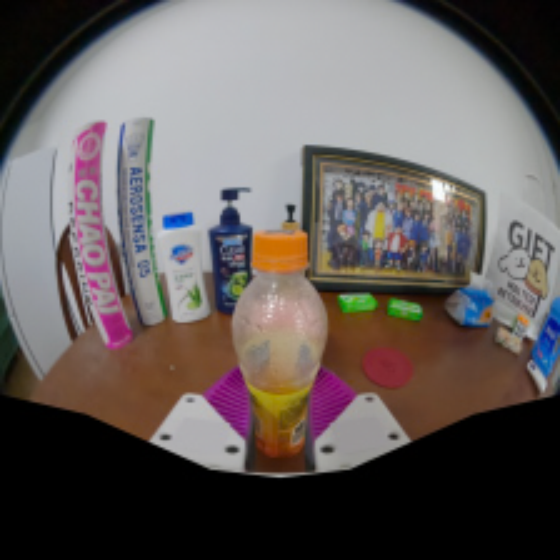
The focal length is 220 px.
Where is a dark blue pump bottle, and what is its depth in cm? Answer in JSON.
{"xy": [231, 251], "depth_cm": 38.2}
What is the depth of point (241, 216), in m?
0.57
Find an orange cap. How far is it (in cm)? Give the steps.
Pixel: (281, 248)
Edge pixels: (253, 251), (306, 251)
Span in the image = 306 - 253 = 53 px
Real span ≈ 2.2 cm
Distance = focal length * real span / span in the image = 220 * 2.2 / 53 = 9.1 cm
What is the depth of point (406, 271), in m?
0.52
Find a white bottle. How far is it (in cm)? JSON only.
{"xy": [183, 268], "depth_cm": 35.7}
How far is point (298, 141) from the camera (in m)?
0.49
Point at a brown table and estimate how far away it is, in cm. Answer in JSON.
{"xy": [151, 371], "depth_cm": 26.8}
